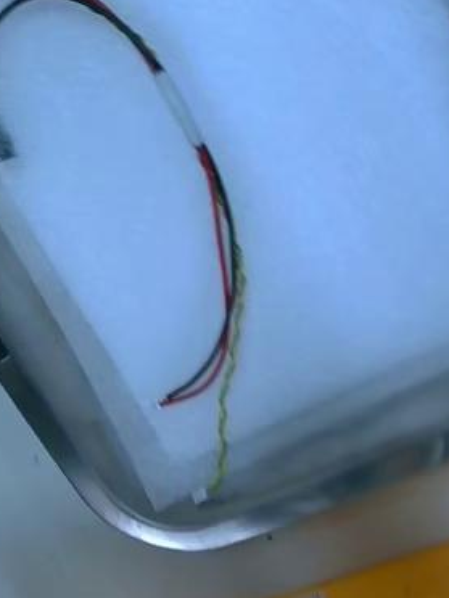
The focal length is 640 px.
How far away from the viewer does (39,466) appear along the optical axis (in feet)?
0.847

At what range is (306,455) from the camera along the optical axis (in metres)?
0.212

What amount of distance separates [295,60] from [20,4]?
0.288ft

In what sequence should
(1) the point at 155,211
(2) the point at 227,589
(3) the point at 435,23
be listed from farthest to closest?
(2) the point at 227,589, (1) the point at 155,211, (3) the point at 435,23

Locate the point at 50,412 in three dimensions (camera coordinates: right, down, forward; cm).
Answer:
(-5.8, 3.8, 21.2)

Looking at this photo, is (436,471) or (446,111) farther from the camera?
(436,471)

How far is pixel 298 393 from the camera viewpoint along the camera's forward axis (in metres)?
0.218

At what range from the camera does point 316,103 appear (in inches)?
7.55

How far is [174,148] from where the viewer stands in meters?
0.203

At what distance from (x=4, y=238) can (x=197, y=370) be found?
0.268ft

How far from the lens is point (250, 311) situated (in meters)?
0.214

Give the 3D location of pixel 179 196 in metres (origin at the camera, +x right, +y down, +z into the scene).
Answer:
(-0.015, -0.033, 0.208)

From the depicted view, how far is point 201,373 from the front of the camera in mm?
223

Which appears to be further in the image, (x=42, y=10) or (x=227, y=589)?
(x=227, y=589)

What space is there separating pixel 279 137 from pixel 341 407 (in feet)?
0.300

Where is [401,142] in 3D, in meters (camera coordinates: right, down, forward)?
(0.053, -0.047, 0.190)

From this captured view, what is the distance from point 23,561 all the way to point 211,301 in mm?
155

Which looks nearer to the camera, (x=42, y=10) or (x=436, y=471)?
(x=42, y=10)

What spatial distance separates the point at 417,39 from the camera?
18.2cm

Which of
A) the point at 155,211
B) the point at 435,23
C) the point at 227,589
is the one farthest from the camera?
the point at 227,589

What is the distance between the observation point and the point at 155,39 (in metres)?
0.195

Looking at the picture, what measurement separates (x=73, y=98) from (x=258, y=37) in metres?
0.062

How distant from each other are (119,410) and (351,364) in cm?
8.4
